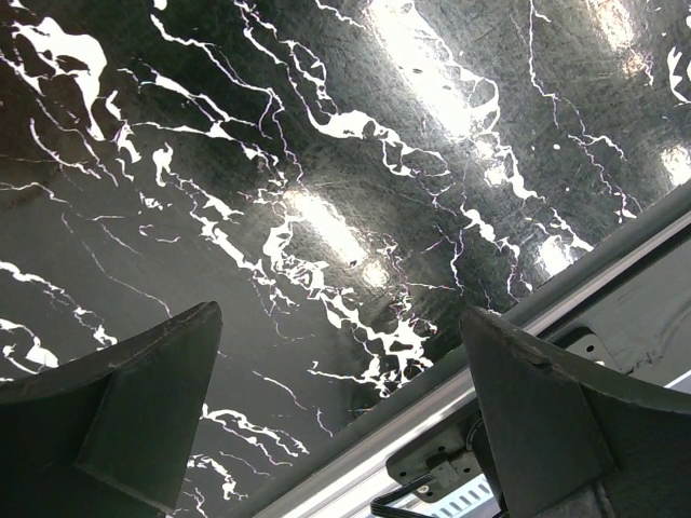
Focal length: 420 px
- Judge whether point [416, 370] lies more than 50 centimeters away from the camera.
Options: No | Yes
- No
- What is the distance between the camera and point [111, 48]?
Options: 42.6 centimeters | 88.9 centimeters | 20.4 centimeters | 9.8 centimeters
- 20.4 centimeters
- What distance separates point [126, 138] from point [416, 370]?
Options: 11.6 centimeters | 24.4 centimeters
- 24.4 centimeters
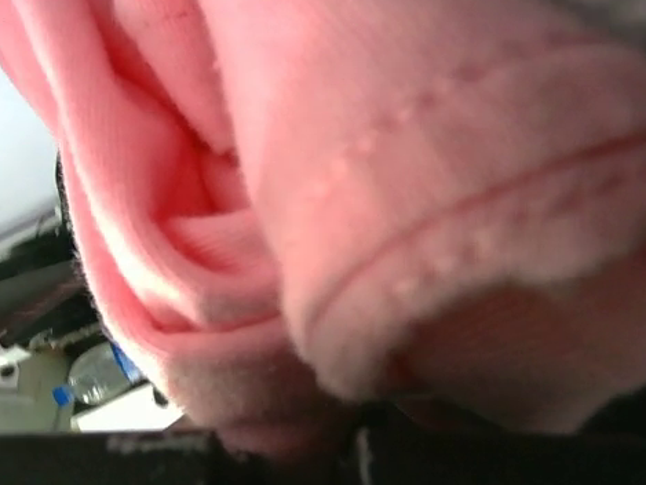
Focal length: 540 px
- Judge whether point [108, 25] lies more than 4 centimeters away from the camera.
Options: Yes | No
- Yes
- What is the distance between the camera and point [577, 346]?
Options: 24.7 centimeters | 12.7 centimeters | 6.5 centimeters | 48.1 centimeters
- 6.5 centimeters
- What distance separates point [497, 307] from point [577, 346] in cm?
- 1.2 centimeters
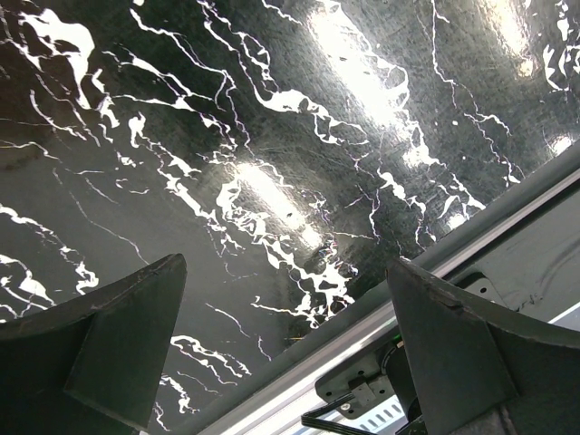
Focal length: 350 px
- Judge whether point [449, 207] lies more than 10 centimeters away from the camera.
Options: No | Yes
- Yes
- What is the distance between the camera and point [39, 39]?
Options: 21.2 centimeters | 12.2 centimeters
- 21.2 centimeters
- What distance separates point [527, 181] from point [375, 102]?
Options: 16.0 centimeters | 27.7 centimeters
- 16.0 centimeters
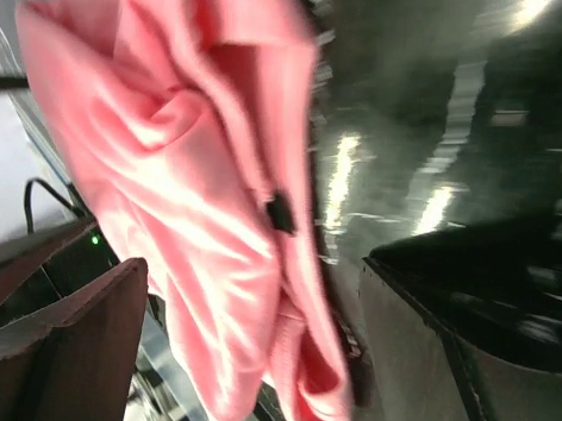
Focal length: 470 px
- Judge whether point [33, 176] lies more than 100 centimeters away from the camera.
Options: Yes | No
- No
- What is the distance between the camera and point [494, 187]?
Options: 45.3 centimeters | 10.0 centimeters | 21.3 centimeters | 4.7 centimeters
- 10.0 centimeters
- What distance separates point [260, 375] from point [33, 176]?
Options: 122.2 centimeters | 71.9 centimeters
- 71.9 centimeters
